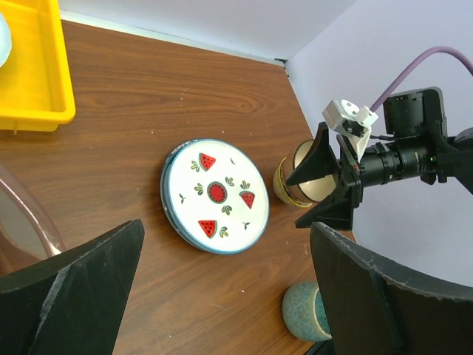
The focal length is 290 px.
- Need to know: does aligning with the watermelon-patterned plate at (214, 192) require a leftward move of the jaws?
= Yes
- From this vantage point, how far off is the watermelon-patterned plate at (214, 192) in centimeters? Number only.
= 50.6
- How far the fingers are from the yellow tray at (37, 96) in centimeters? Number only.
= 41.9
